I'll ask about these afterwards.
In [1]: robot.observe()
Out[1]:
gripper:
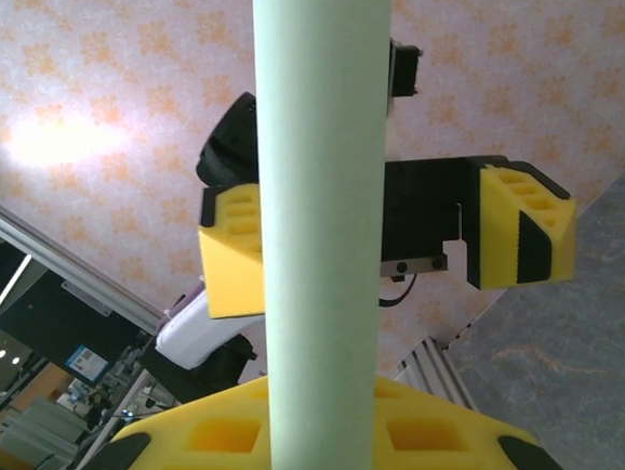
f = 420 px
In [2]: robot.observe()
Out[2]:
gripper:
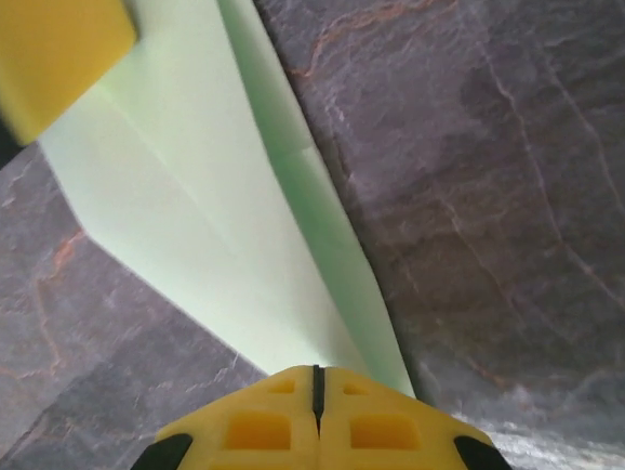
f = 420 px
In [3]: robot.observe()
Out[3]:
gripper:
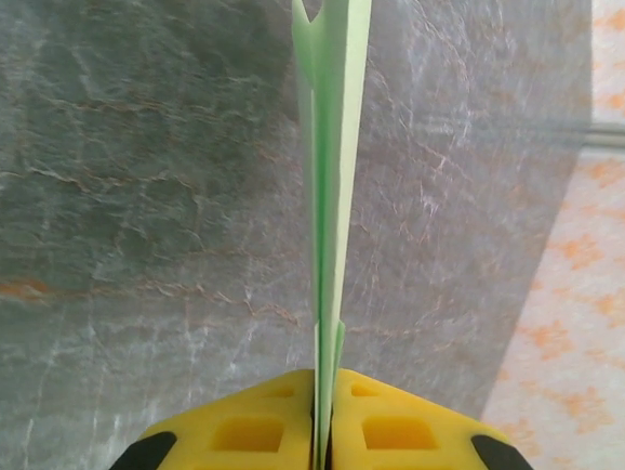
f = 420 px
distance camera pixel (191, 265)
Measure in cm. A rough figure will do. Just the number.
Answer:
15
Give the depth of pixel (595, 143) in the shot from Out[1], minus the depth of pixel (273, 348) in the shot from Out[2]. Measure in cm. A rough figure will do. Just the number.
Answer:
60
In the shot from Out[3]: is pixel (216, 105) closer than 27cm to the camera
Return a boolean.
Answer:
True
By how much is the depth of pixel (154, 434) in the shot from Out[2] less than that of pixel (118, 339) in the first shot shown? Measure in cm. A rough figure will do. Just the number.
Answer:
72
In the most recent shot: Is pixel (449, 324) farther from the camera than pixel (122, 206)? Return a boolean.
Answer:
True
